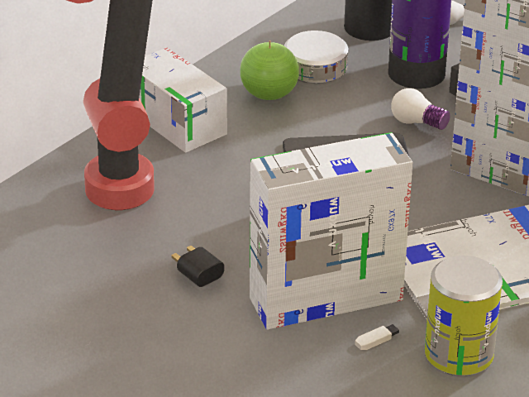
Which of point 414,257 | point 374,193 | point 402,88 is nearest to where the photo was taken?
point 374,193

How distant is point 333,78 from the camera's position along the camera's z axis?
7.703ft

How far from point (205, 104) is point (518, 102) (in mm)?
386

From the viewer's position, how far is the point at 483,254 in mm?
2045

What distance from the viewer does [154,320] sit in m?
1.96

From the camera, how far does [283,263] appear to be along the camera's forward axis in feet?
6.23

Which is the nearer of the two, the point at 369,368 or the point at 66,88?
the point at 369,368

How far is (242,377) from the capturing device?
1885 millimetres

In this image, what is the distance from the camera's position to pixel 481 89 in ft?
6.91

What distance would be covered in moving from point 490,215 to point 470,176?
9.1 centimetres

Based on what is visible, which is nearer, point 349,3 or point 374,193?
point 374,193

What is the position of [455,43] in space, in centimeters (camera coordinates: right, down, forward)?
(25.9, -21.1, 243.5)

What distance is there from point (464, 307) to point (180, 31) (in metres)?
0.91

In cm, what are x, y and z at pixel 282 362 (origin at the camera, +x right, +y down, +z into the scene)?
(1.9, 17.5, 190.5)

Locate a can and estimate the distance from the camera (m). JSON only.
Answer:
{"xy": [463, 315], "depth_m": 1.837}

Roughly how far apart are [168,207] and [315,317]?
26.7cm

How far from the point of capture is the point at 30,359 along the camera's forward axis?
190.5 centimetres

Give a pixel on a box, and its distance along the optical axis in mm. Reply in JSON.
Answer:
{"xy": [183, 101], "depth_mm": 2185}

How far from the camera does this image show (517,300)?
198.3 cm
